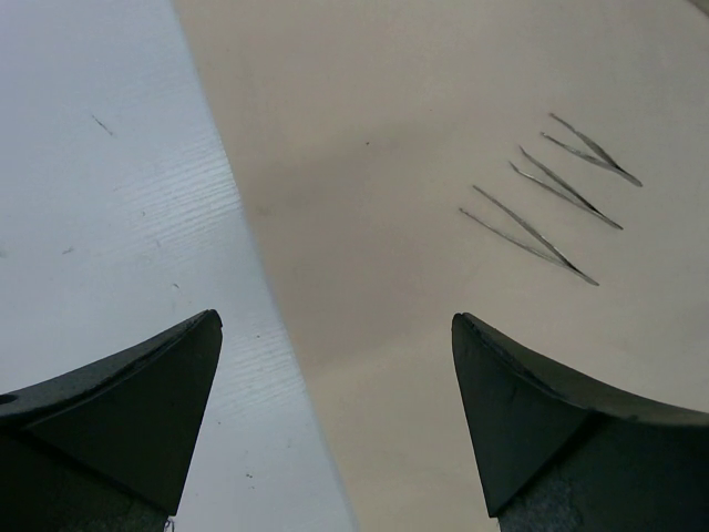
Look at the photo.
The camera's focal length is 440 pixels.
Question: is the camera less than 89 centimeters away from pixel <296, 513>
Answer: yep

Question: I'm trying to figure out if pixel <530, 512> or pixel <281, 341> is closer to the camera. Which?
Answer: pixel <530, 512>

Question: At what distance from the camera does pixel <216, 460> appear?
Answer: 33.6 centimeters

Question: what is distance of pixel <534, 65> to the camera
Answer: 32.3 centimeters

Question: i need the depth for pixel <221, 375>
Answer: 32.4 centimeters

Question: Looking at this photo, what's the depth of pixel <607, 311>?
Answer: 36.9 centimeters

